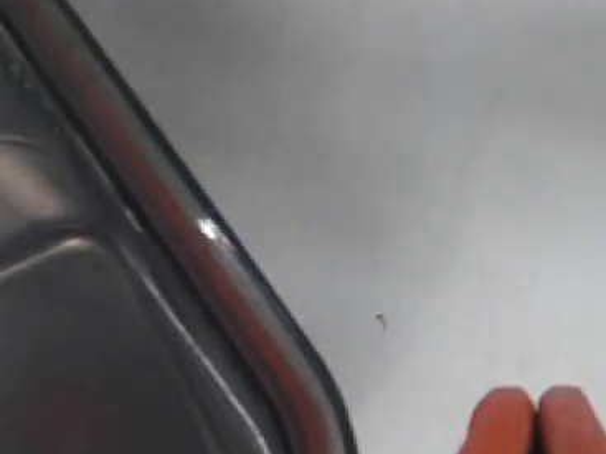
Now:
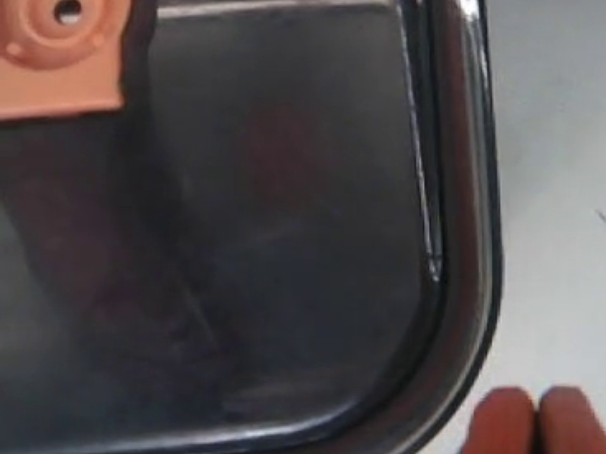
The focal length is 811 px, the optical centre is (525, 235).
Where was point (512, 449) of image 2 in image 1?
on the gripper
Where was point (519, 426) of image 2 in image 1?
on the gripper
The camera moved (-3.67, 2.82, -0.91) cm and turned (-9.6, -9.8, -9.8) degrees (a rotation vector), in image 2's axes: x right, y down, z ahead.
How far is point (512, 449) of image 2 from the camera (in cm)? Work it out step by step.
In image 1: it moves with the camera, so can't triangulate
Depth ≈ 9.6 cm
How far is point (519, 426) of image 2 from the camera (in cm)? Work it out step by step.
In image 1: it moves with the camera, so can't triangulate
Depth ≈ 10.2 cm
